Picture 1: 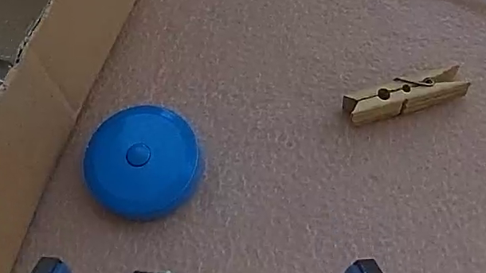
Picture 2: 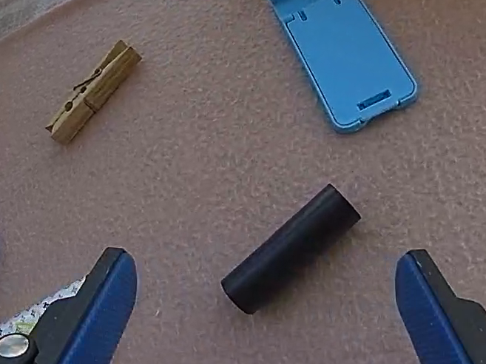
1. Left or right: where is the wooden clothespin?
left
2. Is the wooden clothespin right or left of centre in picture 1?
right
